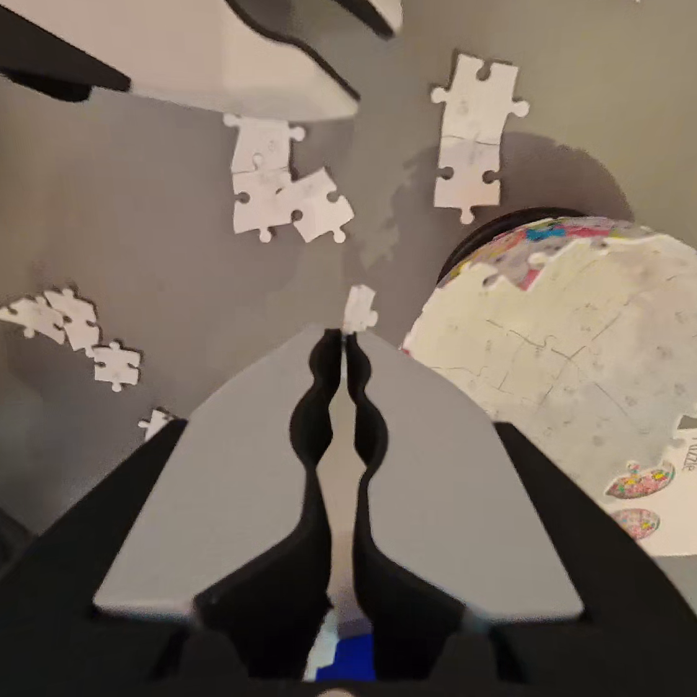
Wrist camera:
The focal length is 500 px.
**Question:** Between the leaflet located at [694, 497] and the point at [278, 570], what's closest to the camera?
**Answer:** The point at [278, 570].

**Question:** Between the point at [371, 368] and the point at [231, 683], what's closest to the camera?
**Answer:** The point at [231, 683].

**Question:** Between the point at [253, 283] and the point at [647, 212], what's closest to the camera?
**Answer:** The point at [647, 212].

